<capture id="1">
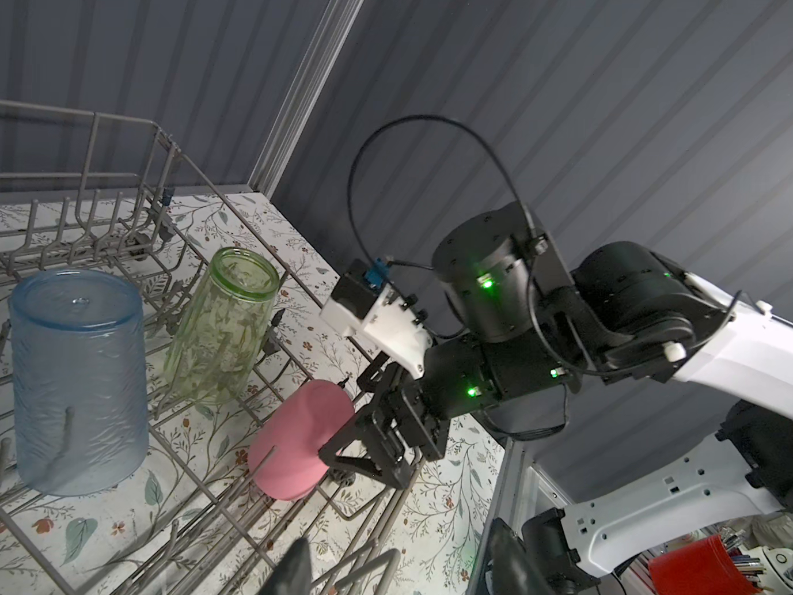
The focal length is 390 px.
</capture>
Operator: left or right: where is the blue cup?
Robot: left
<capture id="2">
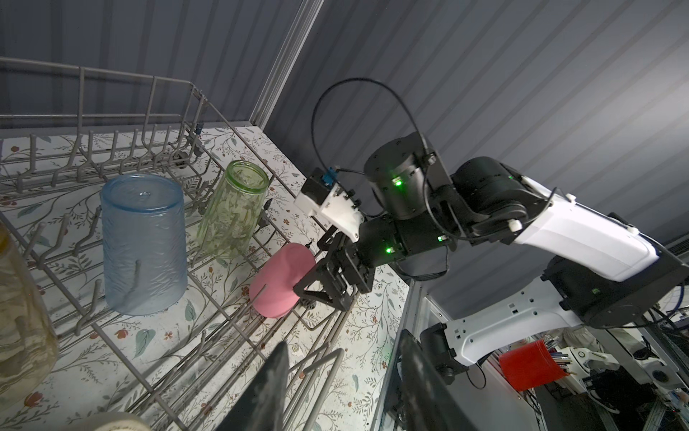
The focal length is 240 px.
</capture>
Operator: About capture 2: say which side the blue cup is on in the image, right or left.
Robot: left
